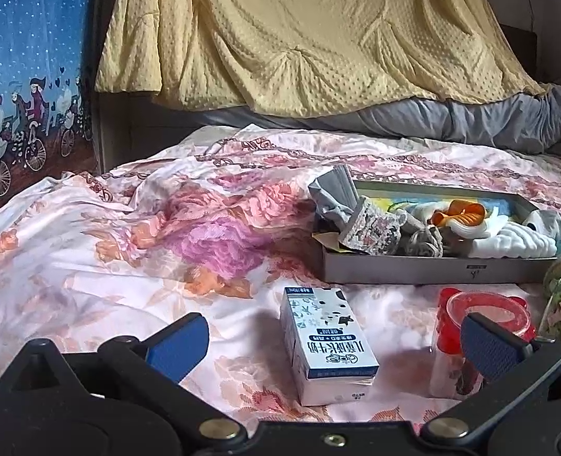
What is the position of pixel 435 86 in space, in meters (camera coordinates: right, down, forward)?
(0.496, -0.465, 1.141)

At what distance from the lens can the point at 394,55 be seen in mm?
1256

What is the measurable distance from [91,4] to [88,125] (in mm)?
443

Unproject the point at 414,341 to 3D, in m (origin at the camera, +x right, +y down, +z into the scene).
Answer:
(0.117, 0.102, 0.322)

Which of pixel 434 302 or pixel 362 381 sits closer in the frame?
pixel 362 381

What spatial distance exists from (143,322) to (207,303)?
0.090 meters

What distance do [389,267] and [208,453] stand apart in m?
0.366

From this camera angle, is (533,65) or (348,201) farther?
(533,65)

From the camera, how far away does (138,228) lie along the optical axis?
1.444 feet

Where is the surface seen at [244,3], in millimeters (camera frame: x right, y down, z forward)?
(-162, -841, 1303)

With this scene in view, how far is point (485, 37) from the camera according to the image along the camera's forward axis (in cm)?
119.3

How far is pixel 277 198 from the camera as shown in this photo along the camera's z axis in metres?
0.616

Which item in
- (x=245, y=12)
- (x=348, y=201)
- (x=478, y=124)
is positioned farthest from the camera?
(x=245, y=12)

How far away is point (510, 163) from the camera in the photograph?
0.902 m

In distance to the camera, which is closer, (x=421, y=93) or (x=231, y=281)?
(x=231, y=281)

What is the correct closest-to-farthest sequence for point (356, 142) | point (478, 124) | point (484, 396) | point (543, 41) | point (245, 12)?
1. point (484, 396)
2. point (356, 142)
3. point (478, 124)
4. point (245, 12)
5. point (543, 41)

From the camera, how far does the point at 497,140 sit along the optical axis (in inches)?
45.40

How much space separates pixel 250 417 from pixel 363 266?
21.8cm

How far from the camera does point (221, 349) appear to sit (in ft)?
0.968

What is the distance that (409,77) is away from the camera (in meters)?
1.192

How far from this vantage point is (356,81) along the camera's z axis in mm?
1180

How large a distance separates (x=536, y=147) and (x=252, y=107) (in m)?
0.983

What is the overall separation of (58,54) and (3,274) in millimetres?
1042
